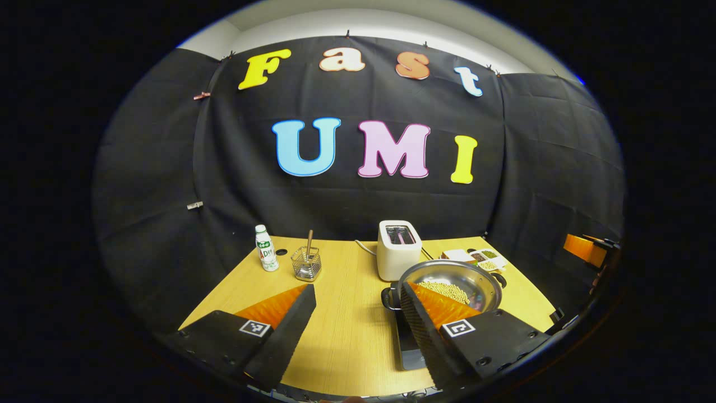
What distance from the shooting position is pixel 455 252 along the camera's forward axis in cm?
60.3

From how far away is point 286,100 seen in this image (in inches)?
28.68

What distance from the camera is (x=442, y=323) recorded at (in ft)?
0.220

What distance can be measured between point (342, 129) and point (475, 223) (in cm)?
103.2

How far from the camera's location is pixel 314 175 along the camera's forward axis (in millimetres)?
861

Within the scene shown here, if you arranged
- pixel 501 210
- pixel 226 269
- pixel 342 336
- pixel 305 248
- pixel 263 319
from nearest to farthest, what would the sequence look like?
pixel 263 319, pixel 342 336, pixel 305 248, pixel 226 269, pixel 501 210

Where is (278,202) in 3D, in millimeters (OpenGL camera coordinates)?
(-411, -5, -863)

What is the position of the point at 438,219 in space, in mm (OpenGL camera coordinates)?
(466, -117, -966)

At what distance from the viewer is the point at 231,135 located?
70.8 cm

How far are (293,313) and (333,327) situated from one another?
1.246 feet

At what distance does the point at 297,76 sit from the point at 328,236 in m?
1.019

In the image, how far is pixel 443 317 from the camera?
73 millimetres

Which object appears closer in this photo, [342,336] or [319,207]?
[342,336]

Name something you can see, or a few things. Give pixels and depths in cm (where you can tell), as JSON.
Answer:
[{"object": "white toaster", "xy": [398, 250], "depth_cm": 49.3}, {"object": "wooden table", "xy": [347, 325], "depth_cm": 35.2}, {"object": "small bottle", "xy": [266, 248], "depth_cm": 53.1}, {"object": "wire basket", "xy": [306, 264]}, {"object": "steel pot", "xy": [454, 273], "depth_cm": 43.8}, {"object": "black induction cooktop", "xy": [410, 344]}]

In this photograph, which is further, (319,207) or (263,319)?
(319,207)

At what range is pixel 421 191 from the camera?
0.921 m

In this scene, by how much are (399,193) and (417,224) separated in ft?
0.773

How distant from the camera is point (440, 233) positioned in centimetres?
98.9
